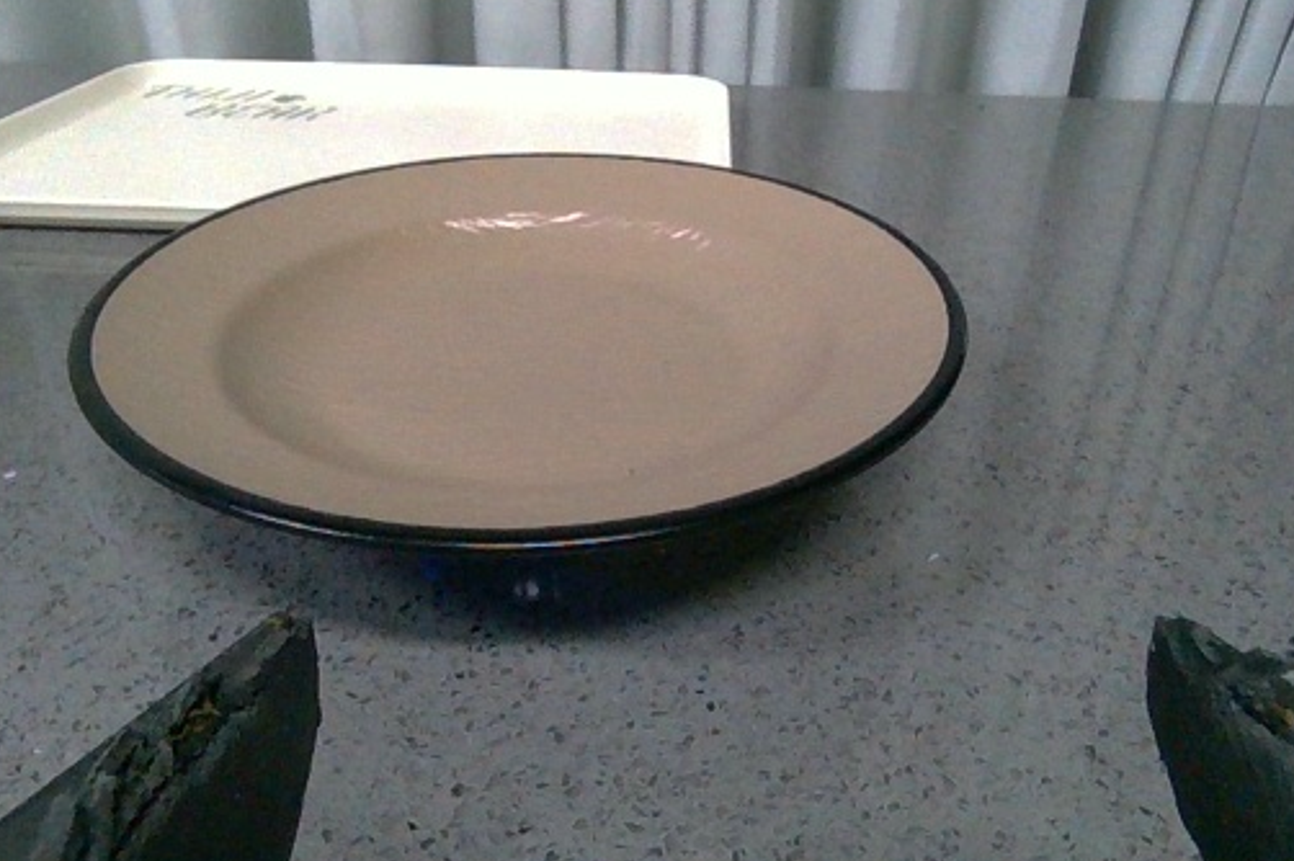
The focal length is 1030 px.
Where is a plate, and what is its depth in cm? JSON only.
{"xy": [480, 351], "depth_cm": 30.7}
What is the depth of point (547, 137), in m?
0.560
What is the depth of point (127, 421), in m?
0.211
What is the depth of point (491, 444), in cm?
27.1
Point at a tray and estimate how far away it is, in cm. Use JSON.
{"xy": [158, 145], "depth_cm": 54.0}
